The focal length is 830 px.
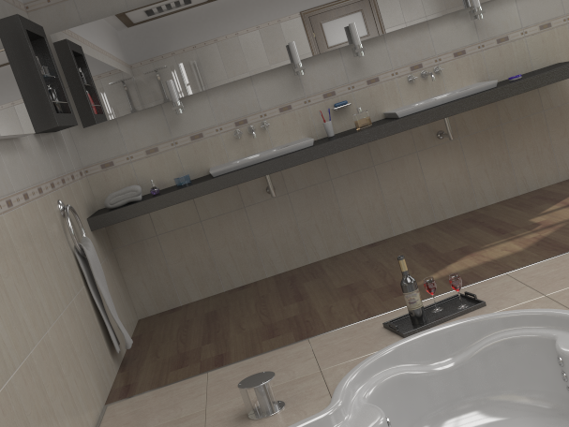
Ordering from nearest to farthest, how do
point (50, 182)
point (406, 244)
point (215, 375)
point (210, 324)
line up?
point (215, 375) → point (50, 182) → point (210, 324) → point (406, 244)

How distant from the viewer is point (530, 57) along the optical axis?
5.57 metres

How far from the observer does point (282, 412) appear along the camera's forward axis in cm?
310

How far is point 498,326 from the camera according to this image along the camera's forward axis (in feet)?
11.0

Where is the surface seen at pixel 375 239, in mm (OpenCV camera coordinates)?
(618, 176, 5627)

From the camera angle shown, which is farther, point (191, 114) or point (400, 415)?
point (191, 114)

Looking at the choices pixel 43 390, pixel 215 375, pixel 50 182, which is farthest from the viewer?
pixel 50 182

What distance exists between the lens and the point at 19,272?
3.29 metres

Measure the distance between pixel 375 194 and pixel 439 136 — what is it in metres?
0.57

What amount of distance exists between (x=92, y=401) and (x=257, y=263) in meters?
2.06

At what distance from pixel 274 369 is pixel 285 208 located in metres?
2.05

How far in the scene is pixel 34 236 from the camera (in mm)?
3684

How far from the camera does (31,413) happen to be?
2.87 m

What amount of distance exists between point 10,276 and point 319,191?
8.98 feet

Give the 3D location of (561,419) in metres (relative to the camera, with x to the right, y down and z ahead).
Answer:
(1.07, 0.80, 3.15)

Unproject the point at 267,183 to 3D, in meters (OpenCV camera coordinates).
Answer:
(-0.11, -0.19, 5.27)

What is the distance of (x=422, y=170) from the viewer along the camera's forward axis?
5600 millimetres

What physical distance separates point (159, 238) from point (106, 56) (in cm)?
120

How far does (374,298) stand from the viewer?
426 cm

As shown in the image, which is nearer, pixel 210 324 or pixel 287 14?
pixel 210 324

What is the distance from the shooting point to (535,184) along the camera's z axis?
5667mm

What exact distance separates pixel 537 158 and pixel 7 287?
3.82 m

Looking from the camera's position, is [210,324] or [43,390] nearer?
[43,390]
